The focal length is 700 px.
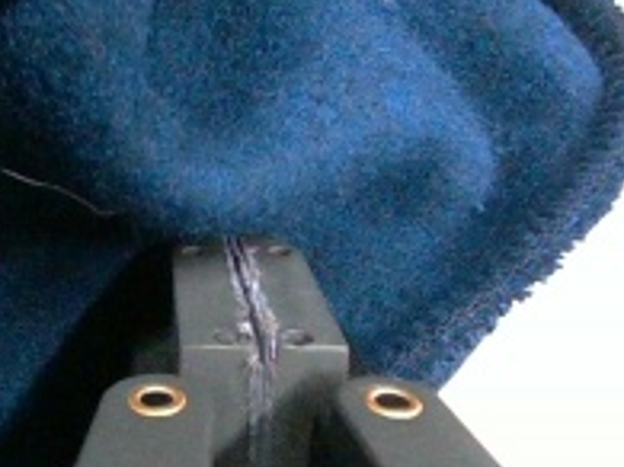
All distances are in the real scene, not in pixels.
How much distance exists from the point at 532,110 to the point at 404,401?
0.086 meters

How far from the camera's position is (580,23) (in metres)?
0.165

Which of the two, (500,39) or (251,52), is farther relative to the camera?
(500,39)

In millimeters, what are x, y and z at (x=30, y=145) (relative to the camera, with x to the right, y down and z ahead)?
(-38, -12, 90)

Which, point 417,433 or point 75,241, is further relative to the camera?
point 75,241

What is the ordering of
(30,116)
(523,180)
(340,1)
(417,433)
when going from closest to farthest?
(417,433)
(30,116)
(340,1)
(523,180)

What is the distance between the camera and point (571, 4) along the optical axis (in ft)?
0.546

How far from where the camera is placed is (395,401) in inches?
3.00

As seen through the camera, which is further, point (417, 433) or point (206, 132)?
point (206, 132)

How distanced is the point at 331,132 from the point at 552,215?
52mm

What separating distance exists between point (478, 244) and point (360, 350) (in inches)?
1.25

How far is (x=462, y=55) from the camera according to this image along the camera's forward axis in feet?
0.463

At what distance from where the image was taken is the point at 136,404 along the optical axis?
0.223ft

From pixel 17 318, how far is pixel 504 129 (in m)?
0.098

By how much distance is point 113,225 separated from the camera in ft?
0.339

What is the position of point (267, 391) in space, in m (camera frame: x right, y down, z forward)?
(-0.005, 0.018, 0.078)

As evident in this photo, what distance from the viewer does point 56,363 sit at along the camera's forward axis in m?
0.096

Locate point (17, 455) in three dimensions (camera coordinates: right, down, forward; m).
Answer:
(-0.042, 0.032, 0.093)

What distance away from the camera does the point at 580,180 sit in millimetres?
146

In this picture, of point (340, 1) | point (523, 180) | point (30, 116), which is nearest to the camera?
point (30, 116)

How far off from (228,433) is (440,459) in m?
0.024

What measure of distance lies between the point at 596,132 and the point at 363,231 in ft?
0.196

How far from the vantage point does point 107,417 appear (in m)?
0.065
